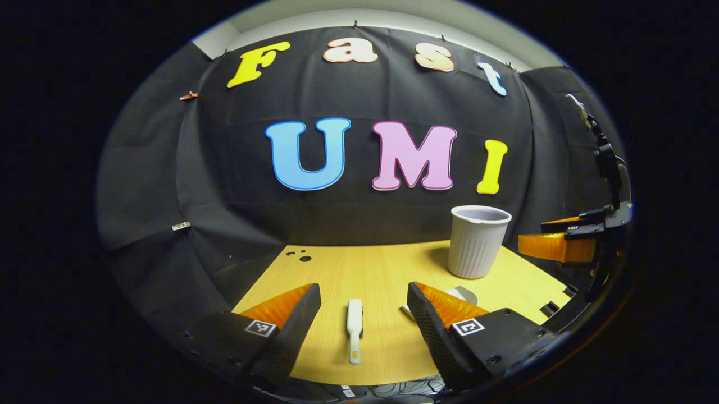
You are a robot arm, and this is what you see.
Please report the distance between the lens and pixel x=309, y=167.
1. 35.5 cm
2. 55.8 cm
2

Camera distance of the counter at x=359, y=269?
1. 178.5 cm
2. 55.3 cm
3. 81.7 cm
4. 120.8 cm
2

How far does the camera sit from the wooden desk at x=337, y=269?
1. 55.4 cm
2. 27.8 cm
1

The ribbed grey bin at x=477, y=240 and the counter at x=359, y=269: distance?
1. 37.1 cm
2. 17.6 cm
1

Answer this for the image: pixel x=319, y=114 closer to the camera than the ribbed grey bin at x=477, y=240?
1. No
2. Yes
1

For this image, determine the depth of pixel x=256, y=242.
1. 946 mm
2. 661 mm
2

